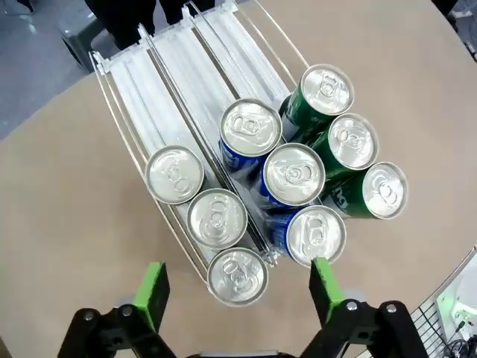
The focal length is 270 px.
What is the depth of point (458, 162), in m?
0.381
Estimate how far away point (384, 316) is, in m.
0.083
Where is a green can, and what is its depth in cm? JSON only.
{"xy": [375, 193], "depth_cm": 21.5}
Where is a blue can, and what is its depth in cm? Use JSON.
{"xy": [250, 124], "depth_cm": 21.9}
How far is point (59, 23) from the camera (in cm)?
86.9
